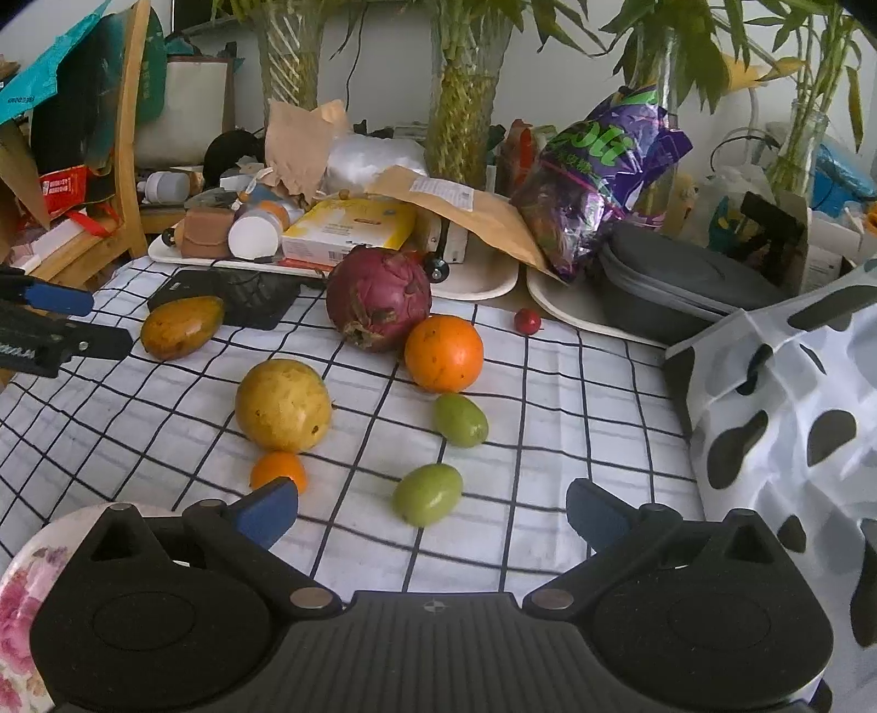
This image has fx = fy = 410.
(1) If you measured from the camera, would the small orange fruit @ 443,350 or the tiny red fruit @ 528,323 be closer?
Solution: the small orange fruit
(2) Jaw opening for the green fruit @ 427,493?
Solution: 38 millimetres
(3) What's the distance to the green fruit @ 427,493 from the camera position?
Solution: 201 millimetres
(4) Estimate the small orange fruit @ 443,350's real width, not how big it looks in the image.
Solution: 50 millimetres
(5) distance from the tiny red fruit @ 528,323 to the small orange fruit @ 443,350?
Solution: 108 millimetres
